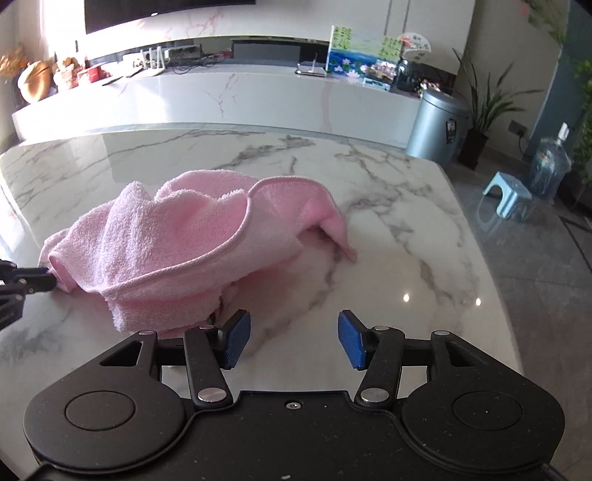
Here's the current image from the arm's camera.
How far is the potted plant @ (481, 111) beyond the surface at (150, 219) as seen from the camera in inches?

39.0

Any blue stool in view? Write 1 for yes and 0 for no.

1

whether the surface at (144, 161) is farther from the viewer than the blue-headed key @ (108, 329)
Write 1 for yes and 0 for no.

Not in the image.

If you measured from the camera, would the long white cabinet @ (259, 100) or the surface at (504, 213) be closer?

surface at (504, 213)

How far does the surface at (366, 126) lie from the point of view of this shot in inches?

49.5

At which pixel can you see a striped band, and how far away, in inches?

Striped band not visible.

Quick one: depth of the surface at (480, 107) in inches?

44.8

